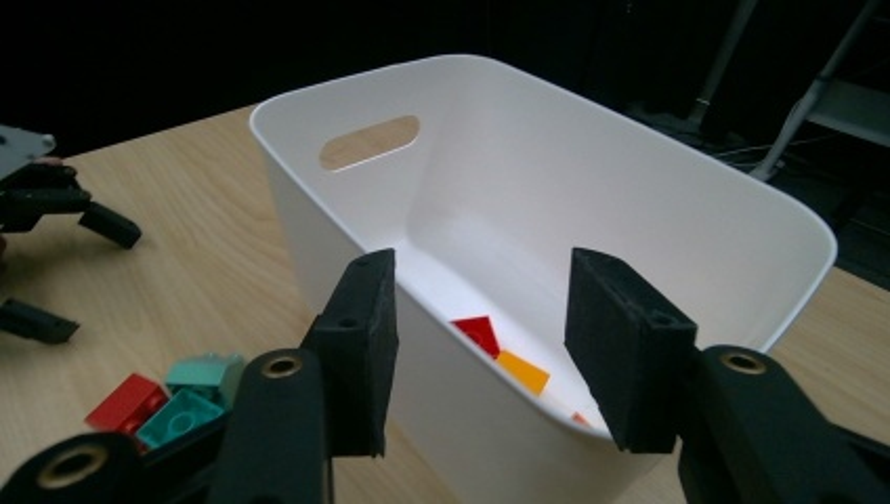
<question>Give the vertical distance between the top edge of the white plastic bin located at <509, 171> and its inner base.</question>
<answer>14 centimetres</answer>
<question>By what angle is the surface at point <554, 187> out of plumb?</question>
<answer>2 deg</answer>
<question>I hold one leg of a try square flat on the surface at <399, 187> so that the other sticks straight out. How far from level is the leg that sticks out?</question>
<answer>3 deg</answer>
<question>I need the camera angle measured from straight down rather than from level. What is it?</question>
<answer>47 deg</answer>
